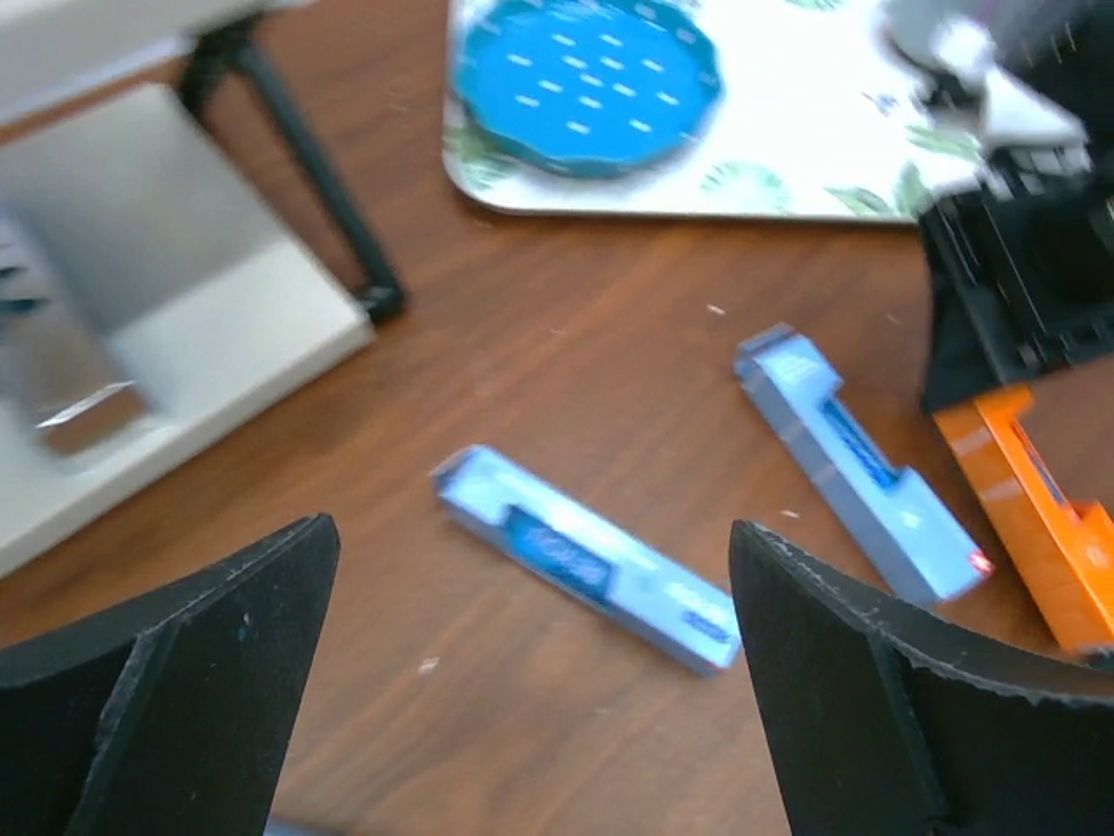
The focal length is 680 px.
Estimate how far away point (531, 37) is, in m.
0.51
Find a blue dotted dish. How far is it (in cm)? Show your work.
Location: (585, 87)
Edge pixels: (456, 88), (721, 88)
Size in the image = 721 − 456 = 265 px
Actual size ≈ 19.0 cm
Depth = focal length × actual size / size in the image = 680 × 19.0 / 265 = 48.8 cm
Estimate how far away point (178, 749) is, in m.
0.09
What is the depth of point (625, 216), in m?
0.47
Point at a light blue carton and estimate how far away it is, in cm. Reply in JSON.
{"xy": [566, 544], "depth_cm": 33.3}
